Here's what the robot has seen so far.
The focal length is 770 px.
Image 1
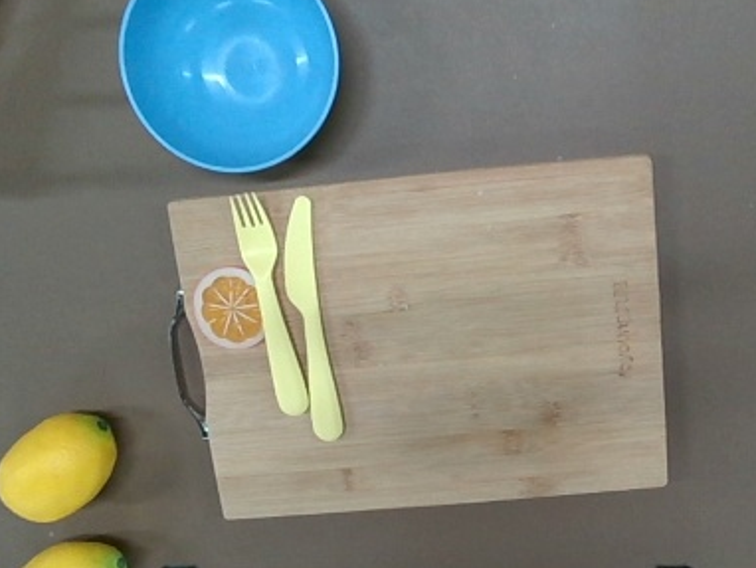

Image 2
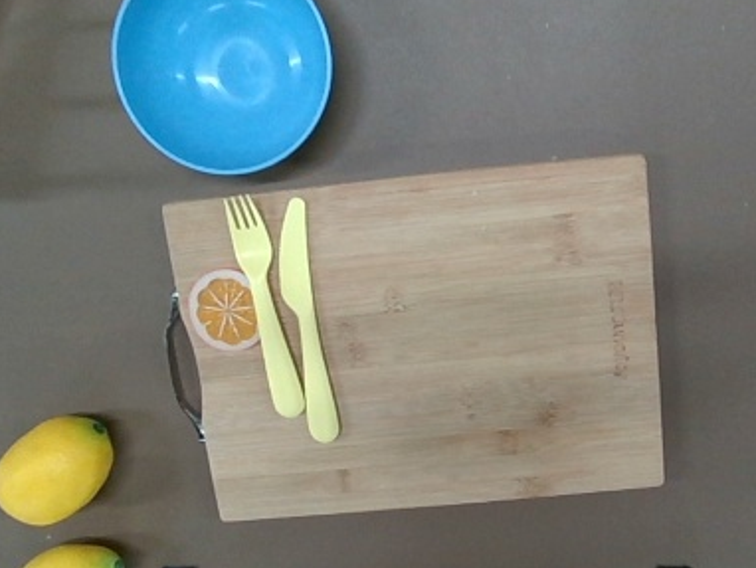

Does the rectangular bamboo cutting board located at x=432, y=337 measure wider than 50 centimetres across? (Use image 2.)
no

